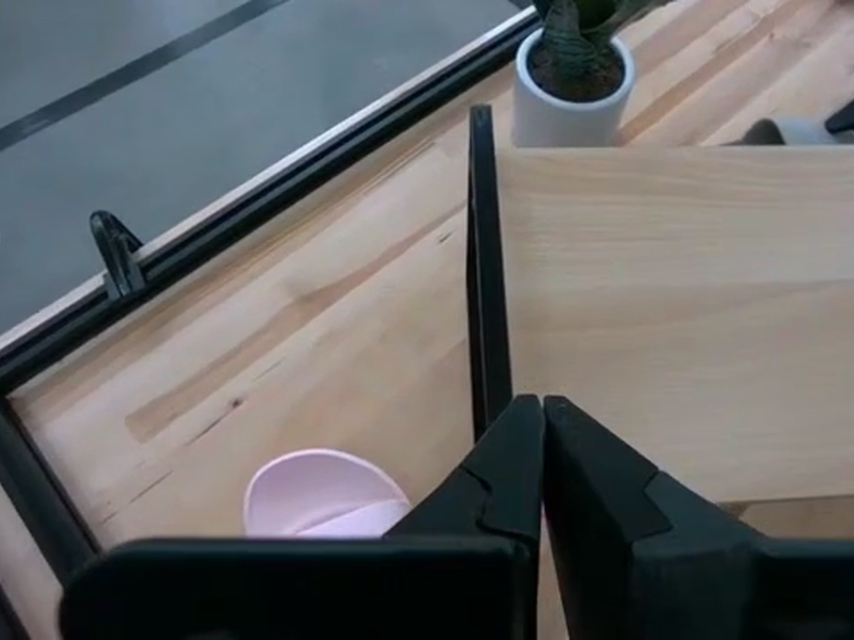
[request] Give me the in-plane correction for aiming the gripper at the small potted plant. Measure in cm. Return JSON. Count right and down as positive.
[reply] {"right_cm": 4.6, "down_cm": -9.4}
[request] Depth of the small potted plant from the viewer in cm? Return JSON.
[reply] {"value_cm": 42.7}
